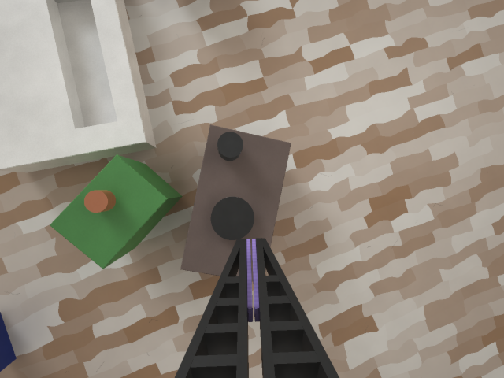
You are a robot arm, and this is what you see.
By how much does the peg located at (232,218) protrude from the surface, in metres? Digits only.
0.007
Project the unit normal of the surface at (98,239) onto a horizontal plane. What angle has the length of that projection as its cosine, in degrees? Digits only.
90
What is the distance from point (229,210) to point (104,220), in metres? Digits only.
0.084
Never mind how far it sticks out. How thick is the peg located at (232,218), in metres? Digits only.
0.030
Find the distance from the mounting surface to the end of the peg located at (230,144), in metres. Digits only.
0.021
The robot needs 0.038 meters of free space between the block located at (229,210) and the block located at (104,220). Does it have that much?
no
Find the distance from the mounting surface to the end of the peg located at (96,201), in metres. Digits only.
0.012
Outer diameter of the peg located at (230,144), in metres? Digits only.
0.016
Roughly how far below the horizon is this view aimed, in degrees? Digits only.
84
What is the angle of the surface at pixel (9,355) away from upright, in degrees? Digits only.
0
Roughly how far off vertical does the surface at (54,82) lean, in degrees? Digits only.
90
